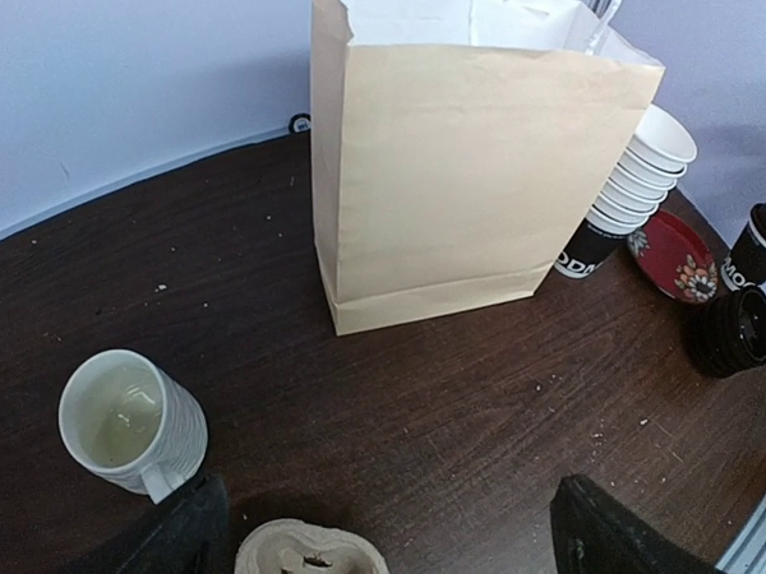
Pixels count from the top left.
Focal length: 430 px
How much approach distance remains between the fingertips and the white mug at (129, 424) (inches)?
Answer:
6.5 inches
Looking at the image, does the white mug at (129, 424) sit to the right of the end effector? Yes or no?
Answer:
No
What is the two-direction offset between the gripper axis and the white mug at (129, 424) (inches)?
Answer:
Left by 8.8 inches, down by 6.0 inches
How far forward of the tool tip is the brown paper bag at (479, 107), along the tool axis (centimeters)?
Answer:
16.8 centimeters
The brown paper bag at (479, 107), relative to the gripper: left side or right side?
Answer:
Right
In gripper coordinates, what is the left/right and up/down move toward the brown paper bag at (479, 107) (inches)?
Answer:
Right by 1.8 inches, up by 3.3 inches
